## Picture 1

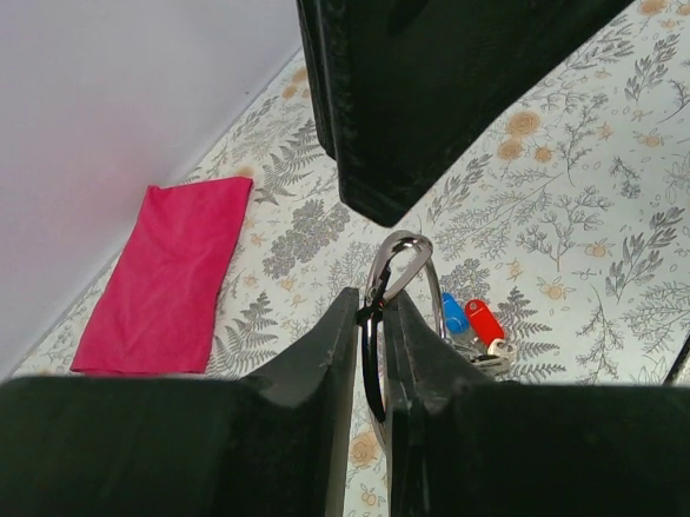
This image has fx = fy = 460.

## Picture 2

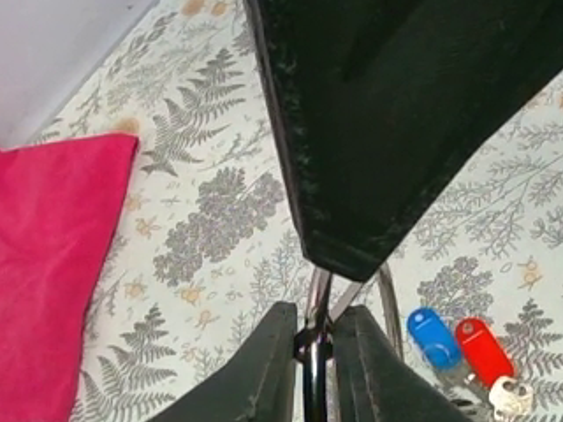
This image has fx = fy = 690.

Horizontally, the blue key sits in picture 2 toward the right.
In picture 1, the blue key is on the right.
